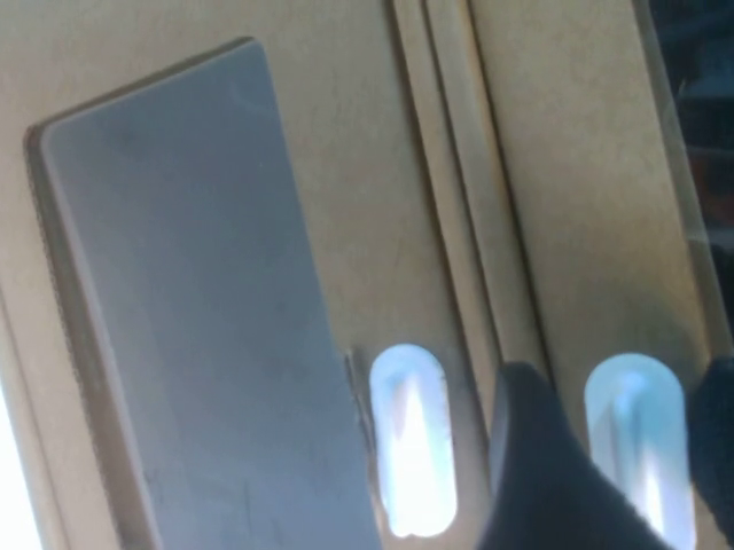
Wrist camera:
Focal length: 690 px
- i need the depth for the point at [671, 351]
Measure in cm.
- The depth is 11.7cm.
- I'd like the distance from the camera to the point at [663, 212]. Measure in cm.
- The depth is 11.6cm.
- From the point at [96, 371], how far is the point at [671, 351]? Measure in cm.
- Straight line: 13.8cm.
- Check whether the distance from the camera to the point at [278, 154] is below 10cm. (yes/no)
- No.
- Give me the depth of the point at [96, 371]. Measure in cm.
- The camera is 18.3cm from the point at [96, 371].
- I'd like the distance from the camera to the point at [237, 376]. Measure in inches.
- Roughly 6.5in from the viewpoint.
